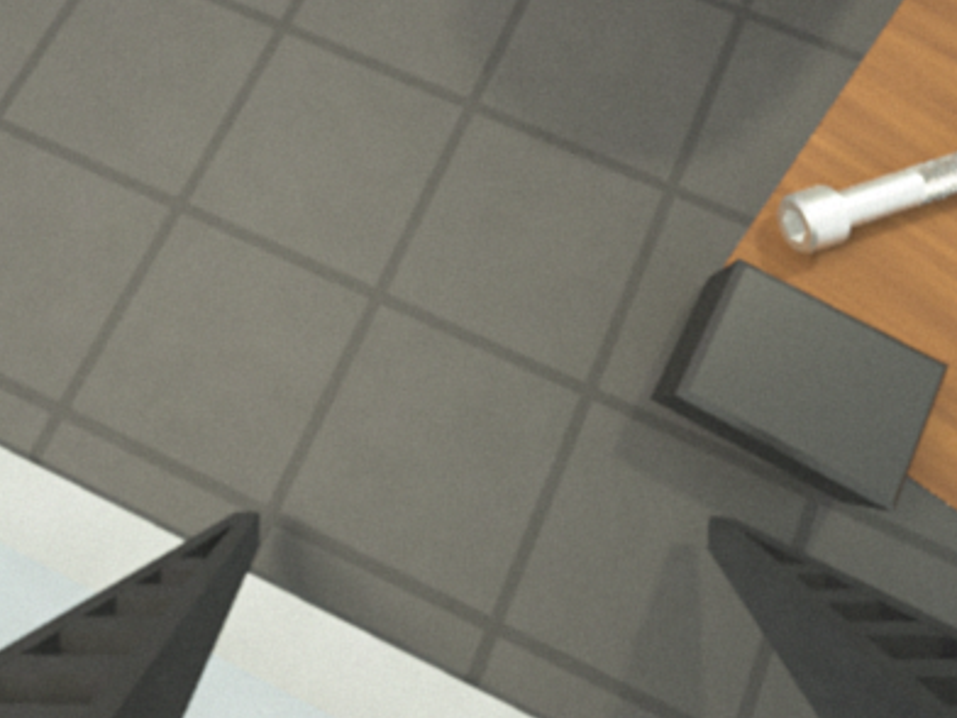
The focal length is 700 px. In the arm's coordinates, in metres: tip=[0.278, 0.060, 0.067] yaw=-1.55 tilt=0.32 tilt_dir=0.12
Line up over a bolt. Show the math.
Bolt: pixel (899, 191)
Going straight down, the gripper lands at: (483, 522)
Offset right in the picture ~ 0.081 m
Offset up in the picture ~ 0.063 m
Picture right, in the arm's axes = (cos(yaw), sin(yaw)) = (cos(-1.55), sin(-1.55)) = (0.021, -1.000)
Picture up, in the arm's axes = (-sin(yaw), cos(yaw)) = (1.000, 0.021)
Move = offset right * picture right + offset up * picture up = 0.081 * (0.021, -1.000) + 0.063 * (1.000, 0.021) = (0.065, -0.080) m
Goal = tip + move = (0.278, 0.060) + (0.065, -0.080) = (0.343, -0.020) m
Length of the move = sqrt(0.065**2 + (-0.080)**2) = 0.103 m
Lined up to begin with (within 0.02 m)? 0.103 >= 0.02, so no
